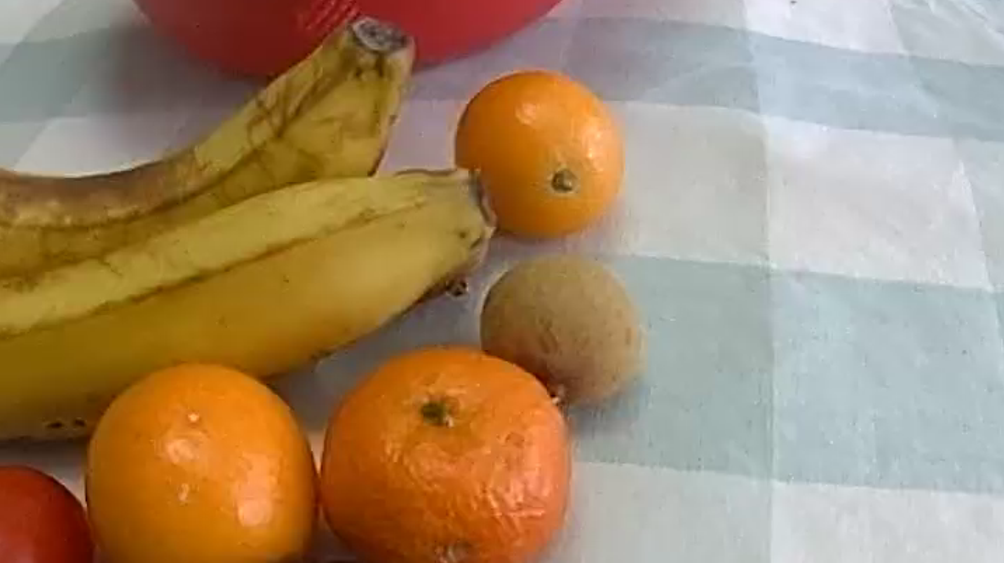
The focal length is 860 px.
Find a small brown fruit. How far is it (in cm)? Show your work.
Position in the image: (560, 313)
Opposite edges: (500, 277), (638, 373)
Apparent size = sqrt((638 - 500)**2 + (373 - 277)**2) = 168 px
Actual size ~ 2.9 cm
Depth = focal length * actual size / apparent size = 860 * 2.9 / 168 = 14.8 cm
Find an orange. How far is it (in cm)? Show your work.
Position in the image: (452, 451)
Opposite edges: (321, 470), (570, 470)
Apparent size = 570 - 321 = 249 px
Actual size ~ 3.7 cm
Depth = focal length * actual size / apparent size = 860 * 3.7 / 249 = 12.8 cm
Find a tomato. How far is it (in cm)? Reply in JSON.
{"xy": [7, 546], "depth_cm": 12.6}
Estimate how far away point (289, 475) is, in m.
0.127
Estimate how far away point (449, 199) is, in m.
0.139
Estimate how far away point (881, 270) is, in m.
0.165
